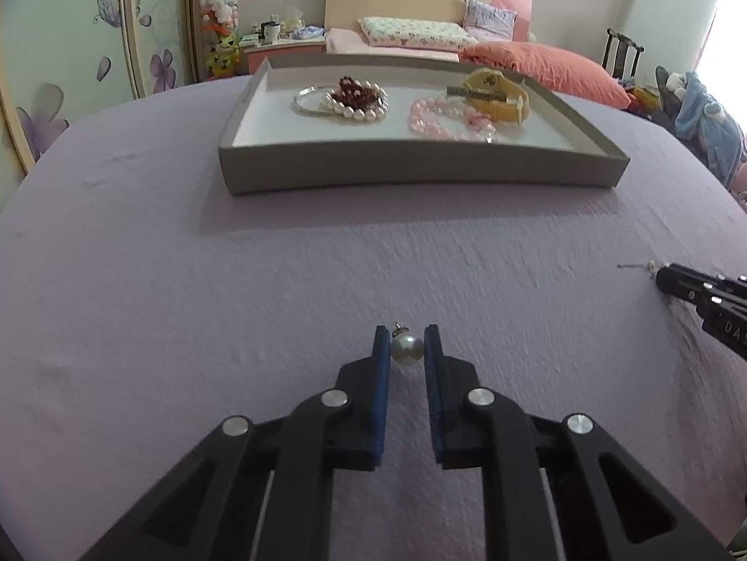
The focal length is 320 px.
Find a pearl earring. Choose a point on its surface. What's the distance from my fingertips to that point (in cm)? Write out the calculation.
Where the fingertips would meet: pixel (406, 341), depth ≈ 13.1 cm
Pearl earring: pixel (406, 347), depth ≈ 12.1 cm
Ahead = object depth - fingertip depth = 12.1 - 13.1 = -1.0 cm
Right of the fingertips ≈ 0.0 cm
Down from the fingertips ≈ 0.0 cm
Total distance = sqrt(ahead^2 + right^2 + down^2) = sqrt((-1.0)^2 + 0.0^2 + 0.0^2) = 1.0 cm
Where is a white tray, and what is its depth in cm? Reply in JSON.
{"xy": [272, 145], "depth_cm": 16.1}
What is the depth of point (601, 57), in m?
2.262
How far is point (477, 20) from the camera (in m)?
1.708
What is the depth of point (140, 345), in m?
0.109
